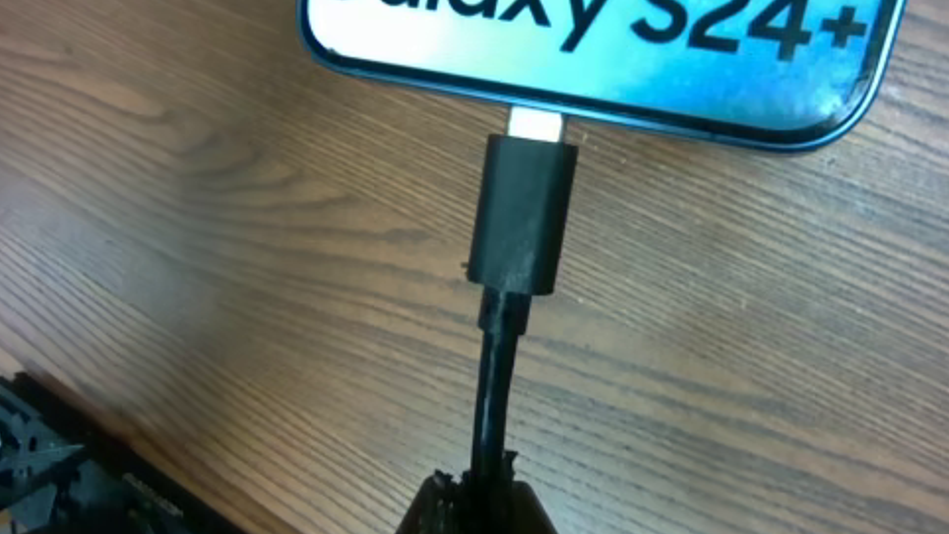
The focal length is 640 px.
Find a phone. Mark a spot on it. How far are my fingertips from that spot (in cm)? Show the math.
Where the fingertips would meet: pixel (492, 511), depth ~ 9.5 cm
Phone: pixel (707, 32), depth ~ 7.2 cm
Forward = object depth - fingertip depth = 7.2 - 9.5 = -2.3 cm
Right of the fingertips ~ 2.4 cm
Down from the fingertips ~ -6.3 cm
Straight-line distance = sqrt(forward**2 + right**2 + down**2) = sqrt((-2.3)**2 + 2.4**2 + (-6.3)**2) = 7.1 cm
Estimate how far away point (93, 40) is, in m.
0.390
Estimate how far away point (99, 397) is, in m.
0.408
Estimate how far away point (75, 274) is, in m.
0.409
